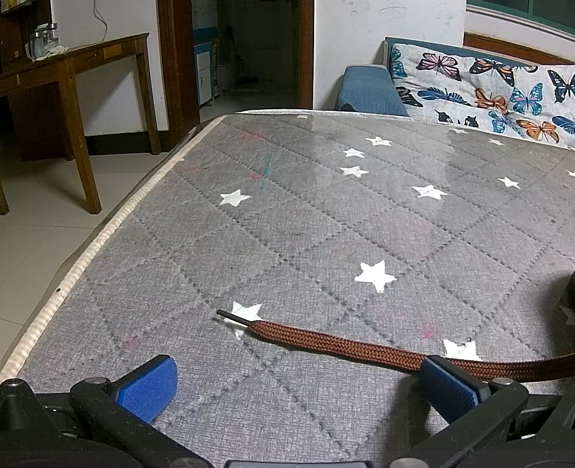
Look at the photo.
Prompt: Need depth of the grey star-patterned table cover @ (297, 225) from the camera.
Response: around 0.25 m

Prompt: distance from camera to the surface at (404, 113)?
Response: around 1.14 m

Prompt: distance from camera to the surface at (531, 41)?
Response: around 1.93 m

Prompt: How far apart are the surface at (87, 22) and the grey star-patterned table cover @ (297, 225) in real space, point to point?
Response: around 2.42 m

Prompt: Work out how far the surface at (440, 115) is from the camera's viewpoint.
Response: around 1.46 m

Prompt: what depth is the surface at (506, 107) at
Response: around 1.50 m

